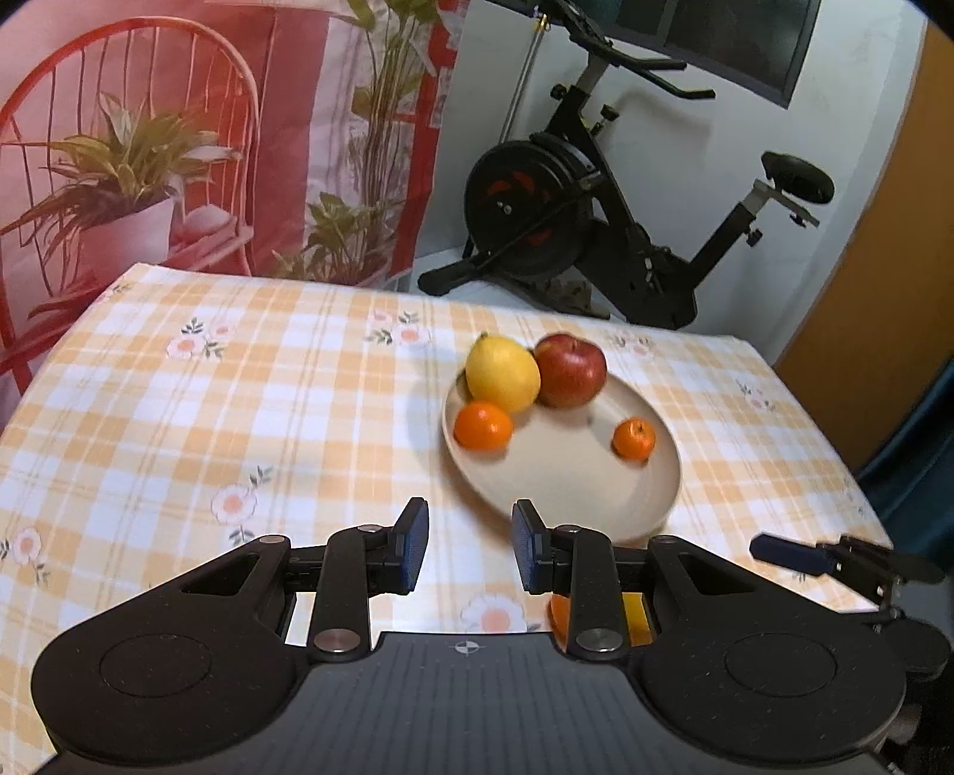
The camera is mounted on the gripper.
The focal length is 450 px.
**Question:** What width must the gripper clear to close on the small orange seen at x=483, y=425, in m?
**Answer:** 0.042 m

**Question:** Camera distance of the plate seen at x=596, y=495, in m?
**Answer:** 0.319 m

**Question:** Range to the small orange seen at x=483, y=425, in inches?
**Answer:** 12.1 in

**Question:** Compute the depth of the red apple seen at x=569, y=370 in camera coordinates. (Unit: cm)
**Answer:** 34.2 cm

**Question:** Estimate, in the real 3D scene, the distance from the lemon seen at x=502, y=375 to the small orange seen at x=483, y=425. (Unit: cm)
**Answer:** 4.3 cm

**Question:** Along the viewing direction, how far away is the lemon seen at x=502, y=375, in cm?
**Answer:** 32.6 cm

